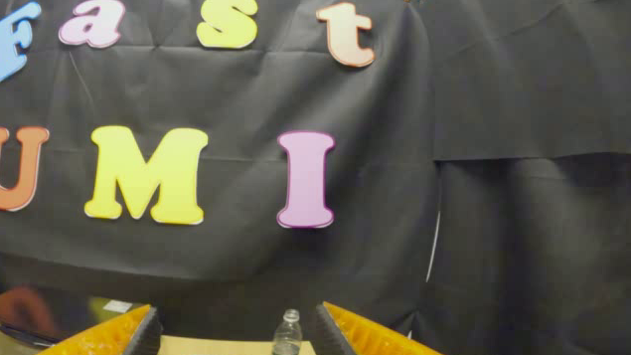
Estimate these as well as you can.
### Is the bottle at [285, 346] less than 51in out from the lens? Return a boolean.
True

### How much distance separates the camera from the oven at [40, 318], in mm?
About 353mm

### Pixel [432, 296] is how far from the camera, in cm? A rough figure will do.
About 93cm

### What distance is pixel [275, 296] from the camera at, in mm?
About 861mm

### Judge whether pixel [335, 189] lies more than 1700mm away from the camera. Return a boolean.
False

